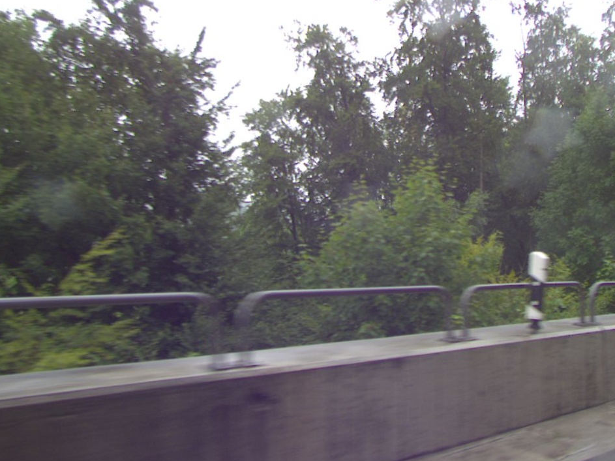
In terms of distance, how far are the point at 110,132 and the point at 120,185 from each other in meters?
1.51

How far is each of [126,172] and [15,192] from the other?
8.06 feet

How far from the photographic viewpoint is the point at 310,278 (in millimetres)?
14748

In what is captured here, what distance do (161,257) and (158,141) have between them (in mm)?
4141

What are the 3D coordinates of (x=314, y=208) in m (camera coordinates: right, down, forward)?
(0.38, -1.09, 34.47)

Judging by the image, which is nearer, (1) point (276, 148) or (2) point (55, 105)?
(2) point (55, 105)

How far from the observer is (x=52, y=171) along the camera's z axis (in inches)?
645

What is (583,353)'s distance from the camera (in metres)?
5.72

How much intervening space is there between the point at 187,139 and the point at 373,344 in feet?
23.8

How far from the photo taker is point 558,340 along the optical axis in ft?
17.9

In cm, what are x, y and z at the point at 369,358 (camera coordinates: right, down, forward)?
(168, 335, 1745)

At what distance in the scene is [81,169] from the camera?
14731 mm

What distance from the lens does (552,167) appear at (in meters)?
31.3

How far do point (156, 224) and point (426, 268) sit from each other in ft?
22.5

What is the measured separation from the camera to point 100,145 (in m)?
15.7

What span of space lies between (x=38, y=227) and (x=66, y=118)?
2.53 meters

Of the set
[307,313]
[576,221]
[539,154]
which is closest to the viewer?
[307,313]

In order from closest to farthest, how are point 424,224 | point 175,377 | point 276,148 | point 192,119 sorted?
1. point 424,224
2. point 175,377
3. point 192,119
4. point 276,148

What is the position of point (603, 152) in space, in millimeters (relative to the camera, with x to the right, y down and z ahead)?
(11524, -2890, 25009)

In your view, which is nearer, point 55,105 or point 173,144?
point 55,105

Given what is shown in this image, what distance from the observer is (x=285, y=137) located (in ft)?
109

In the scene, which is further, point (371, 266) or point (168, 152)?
point (168, 152)

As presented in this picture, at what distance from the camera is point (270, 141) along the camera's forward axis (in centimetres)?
3152
